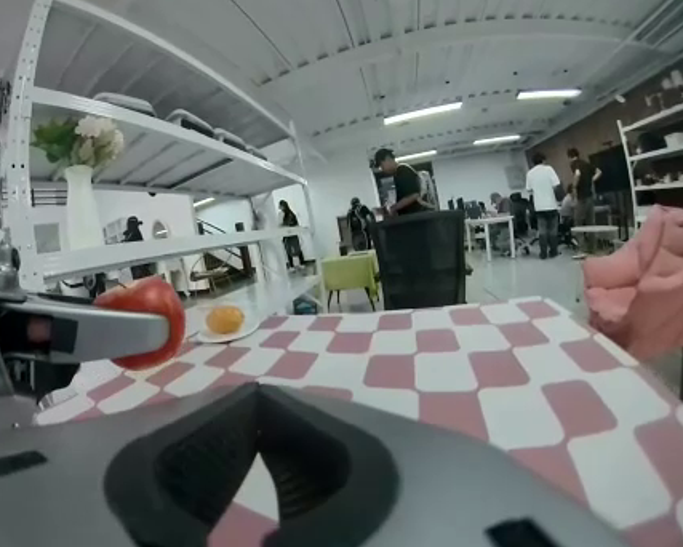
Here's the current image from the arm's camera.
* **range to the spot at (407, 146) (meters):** 5.02
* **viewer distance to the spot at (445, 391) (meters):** 0.27
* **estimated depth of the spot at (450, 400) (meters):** 0.25
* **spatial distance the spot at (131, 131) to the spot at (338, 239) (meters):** 4.45
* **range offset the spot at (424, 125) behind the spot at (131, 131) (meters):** 3.93
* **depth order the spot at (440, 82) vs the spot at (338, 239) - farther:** spot at (338, 239)
